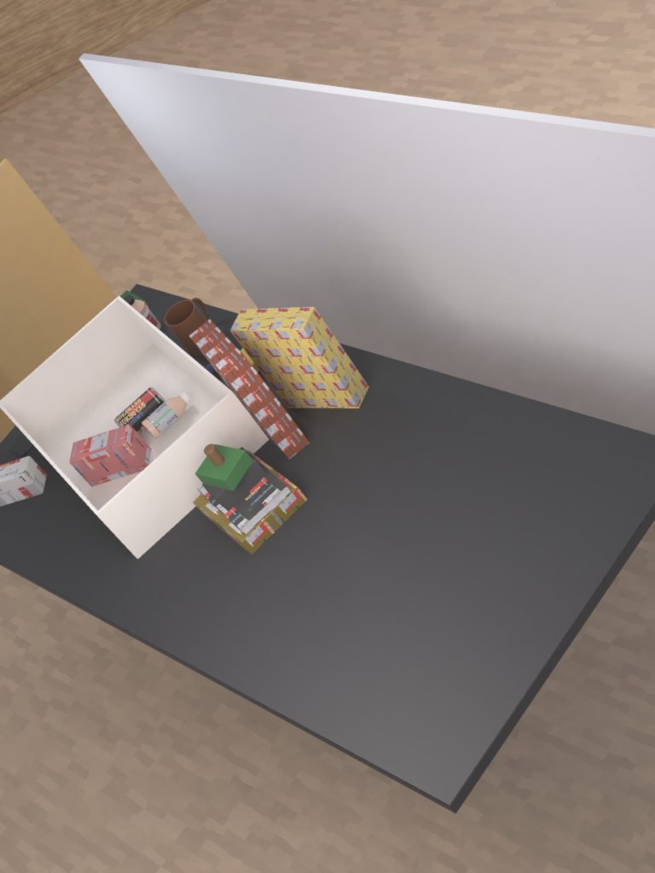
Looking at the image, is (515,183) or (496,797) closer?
(515,183)

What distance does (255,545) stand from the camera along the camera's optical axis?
136.91 inches

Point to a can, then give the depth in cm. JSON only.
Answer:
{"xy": [140, 410], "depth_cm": 388.4}

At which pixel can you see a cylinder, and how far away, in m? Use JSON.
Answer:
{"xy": [214, 454], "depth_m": 3.440}

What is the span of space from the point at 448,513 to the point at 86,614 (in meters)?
1.821

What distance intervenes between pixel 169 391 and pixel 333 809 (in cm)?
108.9

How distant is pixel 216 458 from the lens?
3446 millimetres

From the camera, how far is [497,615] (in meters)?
3.070

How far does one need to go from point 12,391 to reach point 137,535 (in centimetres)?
60.5

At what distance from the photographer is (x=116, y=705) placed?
4.506 meters

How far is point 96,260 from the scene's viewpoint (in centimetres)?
600.6

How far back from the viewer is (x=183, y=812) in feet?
13.623

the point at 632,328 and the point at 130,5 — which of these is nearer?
the point at 632,328

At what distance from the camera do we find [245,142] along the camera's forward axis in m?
3.869

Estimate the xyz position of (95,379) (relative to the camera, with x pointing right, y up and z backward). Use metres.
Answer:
(-0.584, 0.143, -4.094)

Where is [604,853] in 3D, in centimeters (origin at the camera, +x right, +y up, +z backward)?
(60.0, -90.6, -353.5)

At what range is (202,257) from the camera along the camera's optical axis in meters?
5.700

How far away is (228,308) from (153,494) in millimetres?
1929

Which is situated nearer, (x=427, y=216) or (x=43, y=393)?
(x=427, y=216)
